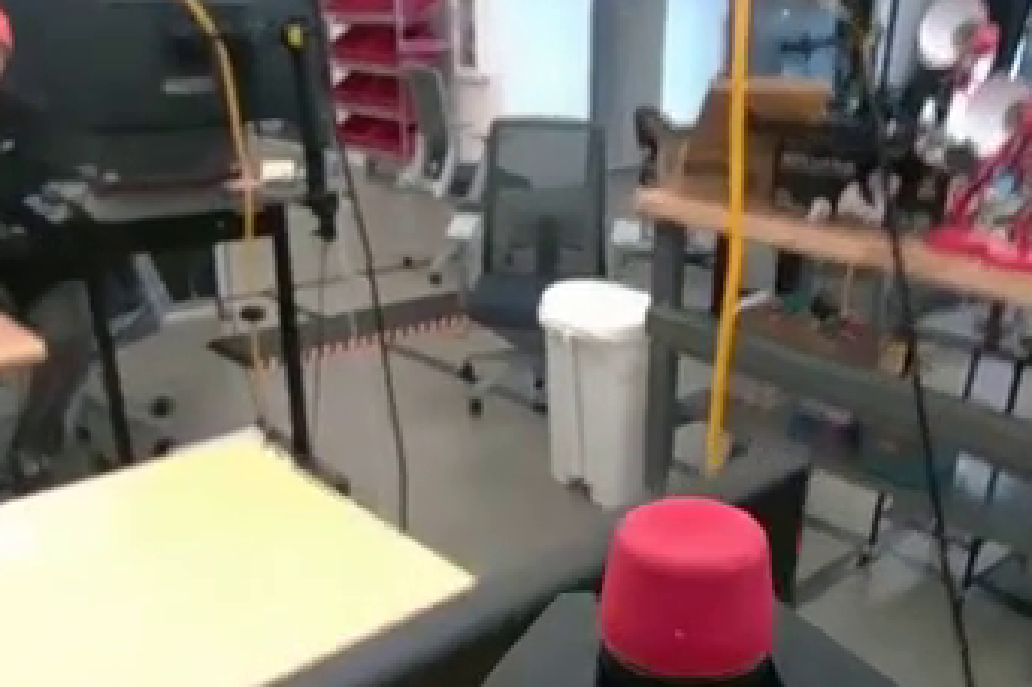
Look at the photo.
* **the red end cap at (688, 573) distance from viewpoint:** 8.3cm
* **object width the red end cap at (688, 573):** 1.5cm
